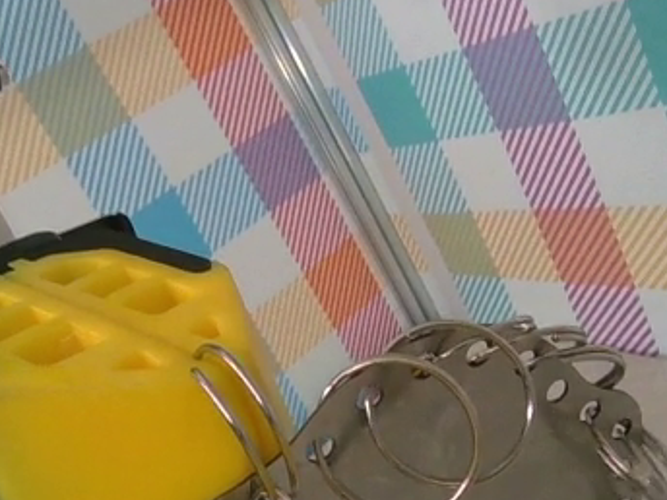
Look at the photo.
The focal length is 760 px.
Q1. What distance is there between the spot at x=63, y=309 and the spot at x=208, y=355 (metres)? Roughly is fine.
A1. 0.03m

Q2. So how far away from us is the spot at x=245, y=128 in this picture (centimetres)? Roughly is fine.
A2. 90cm

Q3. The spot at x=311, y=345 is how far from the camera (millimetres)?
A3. 952mm

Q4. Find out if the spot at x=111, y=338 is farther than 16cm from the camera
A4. no

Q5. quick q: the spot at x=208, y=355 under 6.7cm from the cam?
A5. no

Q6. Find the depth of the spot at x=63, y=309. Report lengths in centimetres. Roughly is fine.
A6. 12cm

